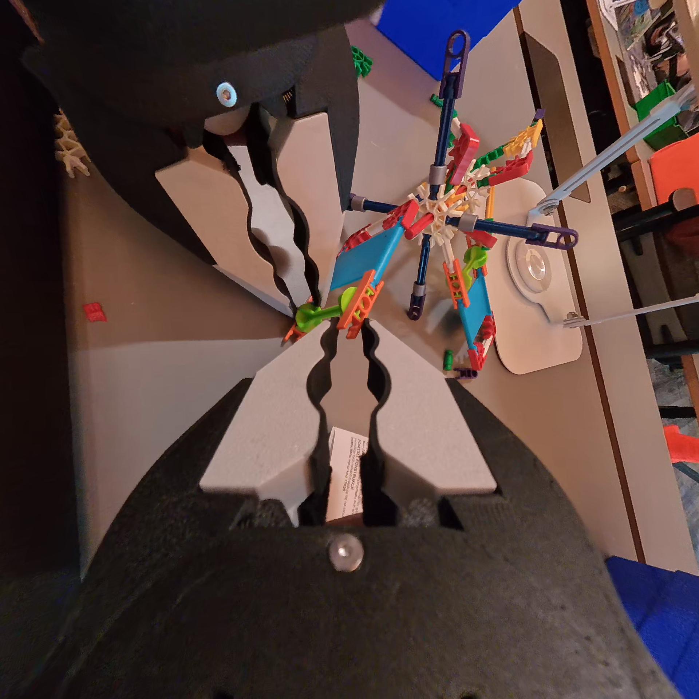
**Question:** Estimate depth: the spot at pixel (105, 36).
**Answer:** 6.9 centimetres.

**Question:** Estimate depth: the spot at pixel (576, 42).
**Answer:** 151.3 centimetres.

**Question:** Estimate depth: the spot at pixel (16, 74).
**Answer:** 13.0 centimetres.

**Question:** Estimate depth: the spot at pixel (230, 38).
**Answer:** 6.5 centimetres.

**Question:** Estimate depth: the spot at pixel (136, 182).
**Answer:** 9.9 centimetres.

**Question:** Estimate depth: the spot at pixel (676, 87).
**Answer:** 140.2 centimetres.

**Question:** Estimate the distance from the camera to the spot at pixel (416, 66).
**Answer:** 29.6 centimetres.

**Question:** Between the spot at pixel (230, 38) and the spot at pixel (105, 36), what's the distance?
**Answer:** 3.2 centimetres.

